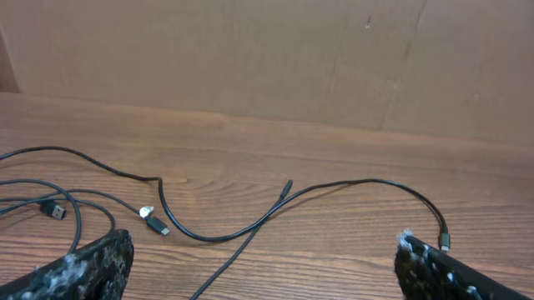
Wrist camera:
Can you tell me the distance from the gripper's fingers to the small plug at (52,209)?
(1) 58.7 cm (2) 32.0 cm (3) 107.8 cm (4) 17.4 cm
(2)
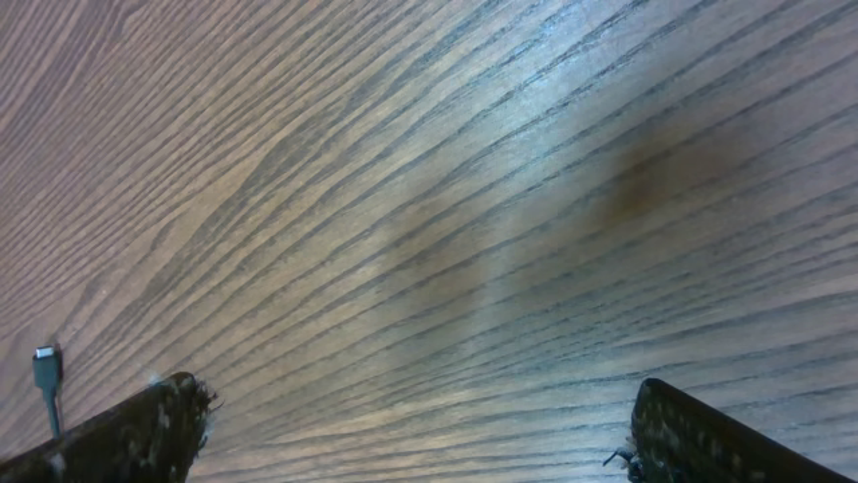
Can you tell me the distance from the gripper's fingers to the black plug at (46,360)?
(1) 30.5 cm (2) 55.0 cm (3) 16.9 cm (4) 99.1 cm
(1)
